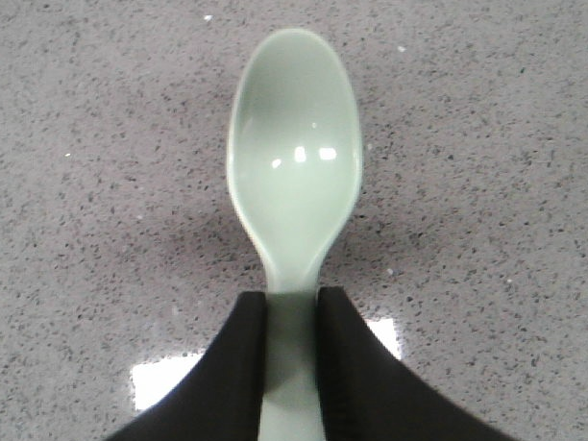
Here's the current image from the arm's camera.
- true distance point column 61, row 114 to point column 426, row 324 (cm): 23.2
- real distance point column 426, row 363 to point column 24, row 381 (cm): 21.2
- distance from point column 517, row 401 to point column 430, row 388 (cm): 21.6
